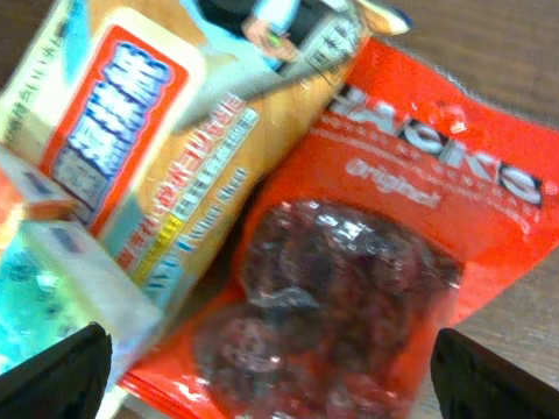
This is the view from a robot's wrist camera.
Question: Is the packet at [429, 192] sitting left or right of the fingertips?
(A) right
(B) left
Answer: A

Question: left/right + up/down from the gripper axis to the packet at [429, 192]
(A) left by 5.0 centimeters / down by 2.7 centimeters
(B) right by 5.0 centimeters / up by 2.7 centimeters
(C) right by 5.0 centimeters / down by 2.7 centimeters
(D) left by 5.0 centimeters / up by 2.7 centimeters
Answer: B

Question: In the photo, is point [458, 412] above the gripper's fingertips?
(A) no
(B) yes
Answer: A

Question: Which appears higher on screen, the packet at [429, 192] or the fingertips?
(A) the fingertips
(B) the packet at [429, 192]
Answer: B

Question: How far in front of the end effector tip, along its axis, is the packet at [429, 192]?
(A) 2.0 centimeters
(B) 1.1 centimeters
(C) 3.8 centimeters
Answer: C

